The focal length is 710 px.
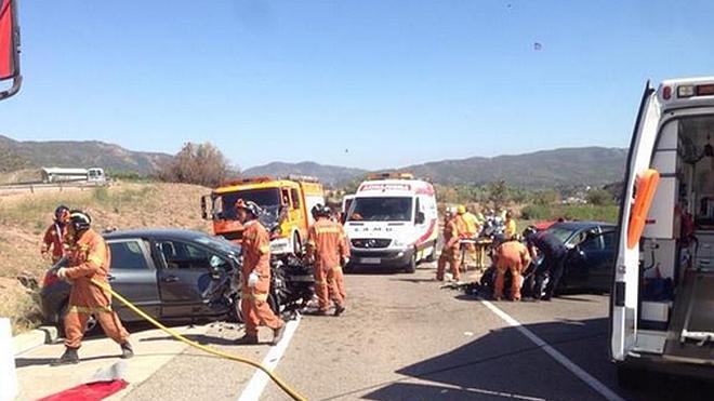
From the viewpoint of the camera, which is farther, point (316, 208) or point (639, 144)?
point (316, 208)

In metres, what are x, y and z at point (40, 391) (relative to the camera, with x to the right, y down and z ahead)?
(-2.95, 1.79, 6.61)

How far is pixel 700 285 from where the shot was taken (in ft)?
20.8

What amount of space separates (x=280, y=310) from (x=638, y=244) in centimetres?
589

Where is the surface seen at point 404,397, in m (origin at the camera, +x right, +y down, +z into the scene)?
(0.42, 1.74, 6.27)

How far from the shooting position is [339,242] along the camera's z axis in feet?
35.0

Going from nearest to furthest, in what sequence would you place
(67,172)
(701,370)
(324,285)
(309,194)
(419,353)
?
(701,370), (419,353), (324,285), (309,194), (67,172)

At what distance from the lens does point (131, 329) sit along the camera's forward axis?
9883 millimetres

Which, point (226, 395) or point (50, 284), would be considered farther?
point (50, 284)

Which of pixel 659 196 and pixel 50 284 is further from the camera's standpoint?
pixel 50 284

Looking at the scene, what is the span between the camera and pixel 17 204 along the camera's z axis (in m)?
33.6

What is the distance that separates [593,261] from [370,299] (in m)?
4.20

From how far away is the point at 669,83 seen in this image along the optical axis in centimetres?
575

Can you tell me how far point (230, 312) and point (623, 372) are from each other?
5.37m

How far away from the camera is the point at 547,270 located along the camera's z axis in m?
12.6

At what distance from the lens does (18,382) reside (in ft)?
22.9

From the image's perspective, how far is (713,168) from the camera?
7.77m

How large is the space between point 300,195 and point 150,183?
38805 millimetres

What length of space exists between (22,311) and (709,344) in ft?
28.8

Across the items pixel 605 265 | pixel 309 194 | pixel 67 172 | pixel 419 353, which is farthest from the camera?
pixel 67 172

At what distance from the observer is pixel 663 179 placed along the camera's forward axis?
594 cm

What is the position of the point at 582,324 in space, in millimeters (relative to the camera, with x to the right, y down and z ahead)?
(3170, 1748, 9953)

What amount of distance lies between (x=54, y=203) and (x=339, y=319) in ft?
95.7
